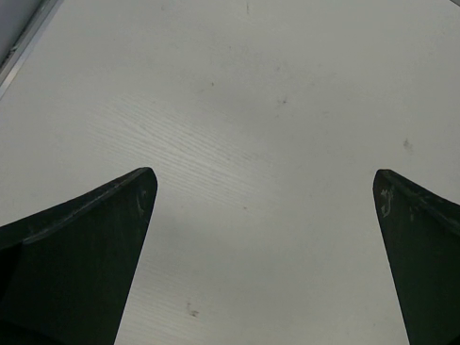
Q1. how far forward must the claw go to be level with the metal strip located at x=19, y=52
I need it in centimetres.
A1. 25

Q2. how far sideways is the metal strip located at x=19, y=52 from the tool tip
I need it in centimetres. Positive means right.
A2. -29

